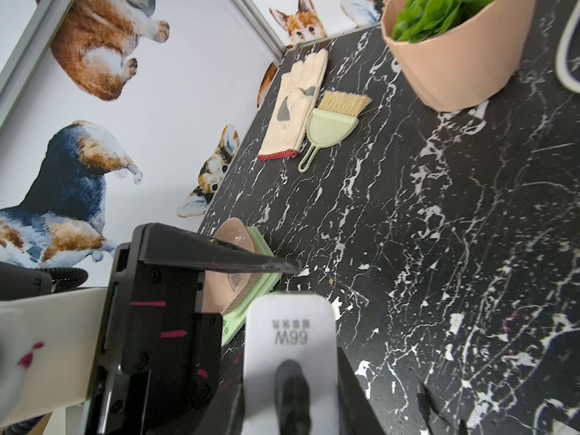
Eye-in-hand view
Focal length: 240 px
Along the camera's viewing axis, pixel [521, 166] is 25.0 cm out.
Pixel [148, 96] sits 59.4 cm from the camera.
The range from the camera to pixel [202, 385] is 13.7 cm.
